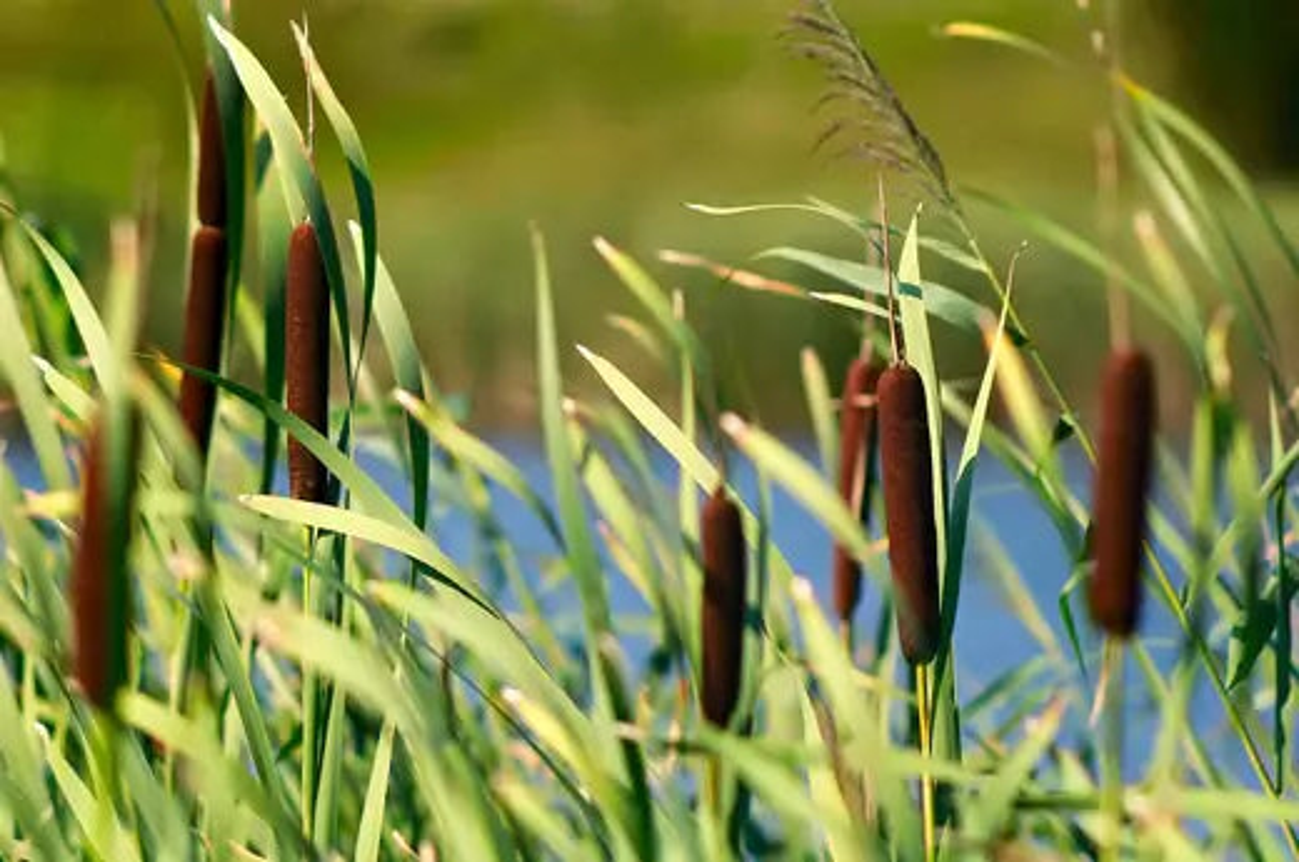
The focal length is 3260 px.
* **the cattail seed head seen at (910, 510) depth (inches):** 70.1
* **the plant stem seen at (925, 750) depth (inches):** 73.6
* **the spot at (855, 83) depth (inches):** 80.7
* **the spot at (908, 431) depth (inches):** 70.7
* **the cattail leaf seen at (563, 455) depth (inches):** 79.3
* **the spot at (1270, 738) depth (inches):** 87.0
